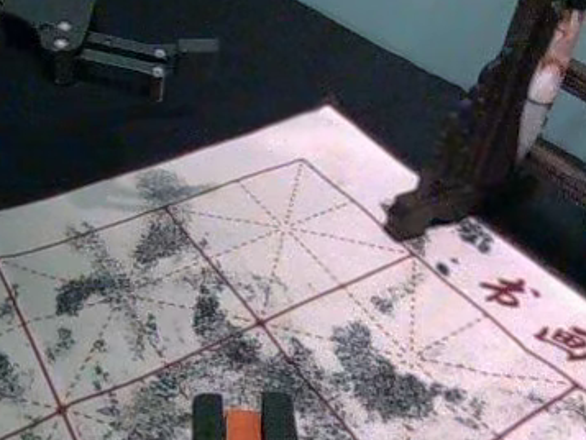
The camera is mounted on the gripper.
Point (x=457, y=123) lies at roughly 333 mm from the camera.
Point (x=105, y=371) lies at roughly 277 mm from the camera.
Point (x=304, y=404) lies at roughly 277 mm from the camera.
Point (x=119, y=291) lies at roughly 313 mm from the camera.
Point (x=535, y=248) lies at roughly 367 mm from the camera.
Point (x=71, y=87) lies at roughly 458 mm from the camera.
